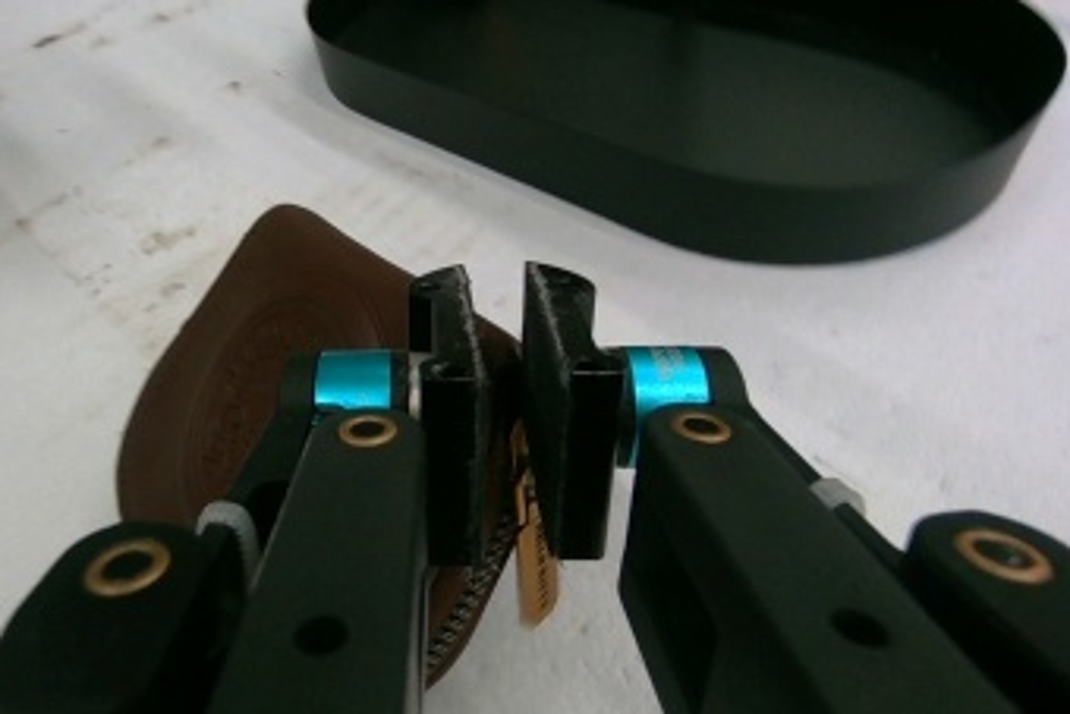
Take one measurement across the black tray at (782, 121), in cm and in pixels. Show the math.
Real size ~ 22.0 cm
Opposite edges: (388, 122), (1033, 122)
Size in the image = 1033 - 388 = 645 px
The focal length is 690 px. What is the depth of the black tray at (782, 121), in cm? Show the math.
Depth = focal length * real size / size in the image = 690 * 22.0 / 645 = 23.5 cm
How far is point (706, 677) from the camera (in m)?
0.06
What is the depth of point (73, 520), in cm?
18.6
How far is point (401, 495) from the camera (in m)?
0.06
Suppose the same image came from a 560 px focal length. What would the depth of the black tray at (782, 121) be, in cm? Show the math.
Depth = focal length * real size / size in the image = 560 * 22.0 / 645 = 19.1 cm
